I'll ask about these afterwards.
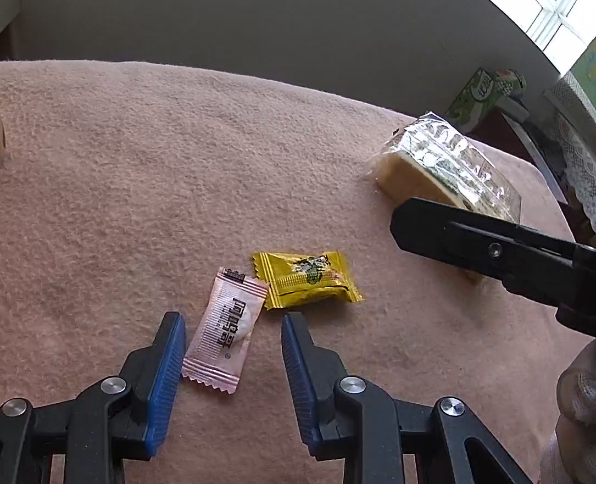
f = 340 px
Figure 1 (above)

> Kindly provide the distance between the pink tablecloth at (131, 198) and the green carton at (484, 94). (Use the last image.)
My estimate is 0.960 metres.
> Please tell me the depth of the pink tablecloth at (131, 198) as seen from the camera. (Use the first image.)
The depth is 0.137 metres.
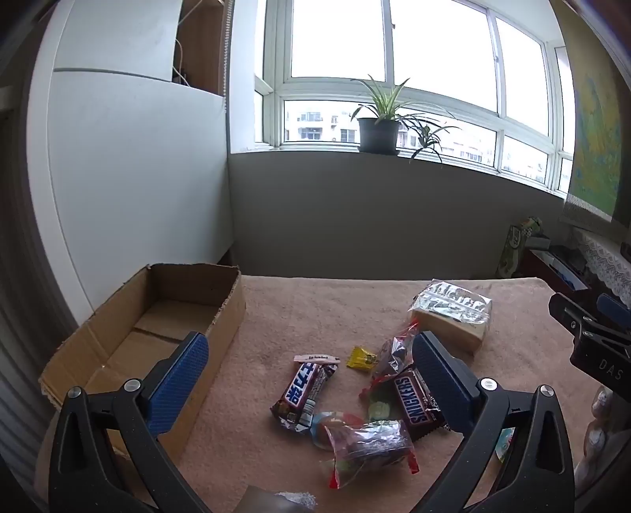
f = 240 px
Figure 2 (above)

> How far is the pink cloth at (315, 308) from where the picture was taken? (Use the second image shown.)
Close to 0.332 metres.
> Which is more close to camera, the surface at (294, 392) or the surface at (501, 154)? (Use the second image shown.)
the surface at (294, 392)
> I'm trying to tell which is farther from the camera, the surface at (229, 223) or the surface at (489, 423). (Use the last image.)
The surface at (229, 223).
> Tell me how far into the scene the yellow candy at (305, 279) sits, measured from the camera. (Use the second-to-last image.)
The yellow candy at (305, 279) sits about 0.147 metres away.
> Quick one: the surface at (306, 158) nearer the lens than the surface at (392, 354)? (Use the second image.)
Nope
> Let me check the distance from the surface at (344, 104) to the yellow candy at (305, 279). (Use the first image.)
roughly 0.172 metres
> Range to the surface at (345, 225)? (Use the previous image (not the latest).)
0.185 metres or so.
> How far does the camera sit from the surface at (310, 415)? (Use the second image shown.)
0.182 metres.
